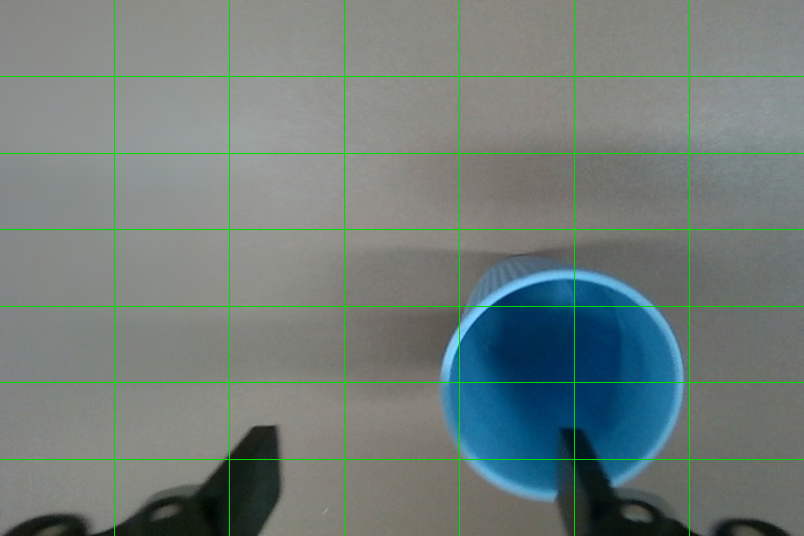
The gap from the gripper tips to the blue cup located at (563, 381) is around 10 centimeters.
